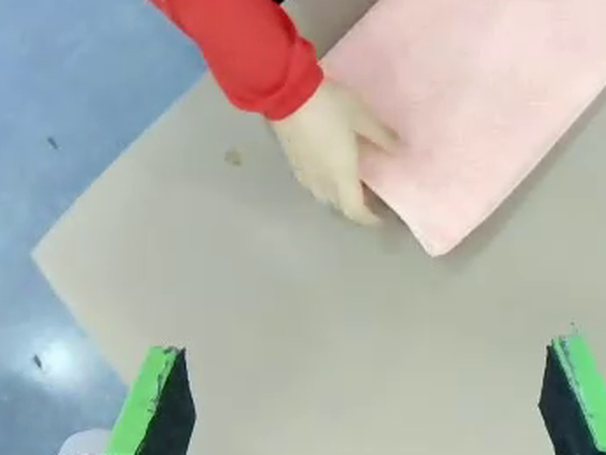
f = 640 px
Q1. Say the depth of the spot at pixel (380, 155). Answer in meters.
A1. Along the camera's viewing axis, the spot at pixel (380, 155) is 0.646 meters out.

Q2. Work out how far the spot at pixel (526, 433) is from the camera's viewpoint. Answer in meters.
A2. Measured from the camera, the spot at pixel (526, 433) is 0.603 meters away.

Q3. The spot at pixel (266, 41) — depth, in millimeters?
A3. The camera sees the spot at pixel (266, 41) at a depth of 538 millimeters.

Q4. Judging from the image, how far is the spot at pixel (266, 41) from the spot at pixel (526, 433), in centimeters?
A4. distance from the spot at pixel (266, 41) to the spot at pixel (526, 433) is roughly 46.0 centimeters

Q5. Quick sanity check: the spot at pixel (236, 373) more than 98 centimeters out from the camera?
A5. no

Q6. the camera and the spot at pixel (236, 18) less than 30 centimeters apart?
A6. no

